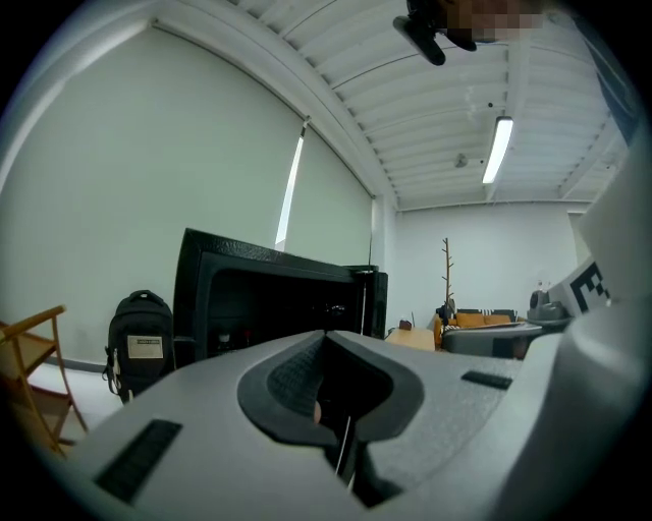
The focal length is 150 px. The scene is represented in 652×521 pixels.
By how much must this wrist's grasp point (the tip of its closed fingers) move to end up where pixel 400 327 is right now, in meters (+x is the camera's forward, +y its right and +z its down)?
(1.734, 1.022, 0.898)

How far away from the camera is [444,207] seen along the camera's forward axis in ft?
8.98

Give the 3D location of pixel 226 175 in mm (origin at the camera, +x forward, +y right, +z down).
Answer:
(738, -573, -479)

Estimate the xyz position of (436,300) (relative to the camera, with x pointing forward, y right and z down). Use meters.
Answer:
(2.551, 2.189, 0.854)

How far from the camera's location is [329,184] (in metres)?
1.56

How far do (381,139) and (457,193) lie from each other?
216.9 centimetres

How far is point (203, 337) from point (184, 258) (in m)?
0.08

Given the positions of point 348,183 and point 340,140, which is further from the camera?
point 348,183

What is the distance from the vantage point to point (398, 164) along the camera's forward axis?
214.2cm

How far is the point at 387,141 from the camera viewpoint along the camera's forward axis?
1749 mm

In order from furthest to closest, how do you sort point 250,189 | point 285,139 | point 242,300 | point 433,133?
point 433,133
point 285,139
point 250,189
point 242,300

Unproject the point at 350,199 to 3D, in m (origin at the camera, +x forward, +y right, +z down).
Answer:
(1.952, 0.347, -0.770)

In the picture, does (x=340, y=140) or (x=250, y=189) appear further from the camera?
(x=340, y=140)

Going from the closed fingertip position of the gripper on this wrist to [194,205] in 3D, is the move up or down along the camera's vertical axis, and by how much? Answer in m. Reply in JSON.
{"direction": "up", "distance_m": 0.321}

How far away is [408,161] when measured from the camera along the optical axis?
2.03 m

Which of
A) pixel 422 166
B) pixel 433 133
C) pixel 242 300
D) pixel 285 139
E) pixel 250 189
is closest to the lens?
pixel 242 300

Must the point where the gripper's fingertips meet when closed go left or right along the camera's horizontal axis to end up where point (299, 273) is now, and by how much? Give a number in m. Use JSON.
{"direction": "left", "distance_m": 0.048}

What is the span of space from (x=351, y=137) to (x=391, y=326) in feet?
10.65

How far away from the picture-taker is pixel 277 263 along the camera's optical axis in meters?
0.20

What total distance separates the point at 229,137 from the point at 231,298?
0.98 metres

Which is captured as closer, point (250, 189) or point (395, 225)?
point (250, 189)

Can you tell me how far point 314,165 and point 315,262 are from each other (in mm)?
1420

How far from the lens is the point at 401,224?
3255mm

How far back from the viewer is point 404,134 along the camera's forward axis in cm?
156.0

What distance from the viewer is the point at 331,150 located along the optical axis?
159.9cm

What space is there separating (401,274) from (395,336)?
181.1 centimetres

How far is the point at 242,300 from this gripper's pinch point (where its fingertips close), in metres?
0.43
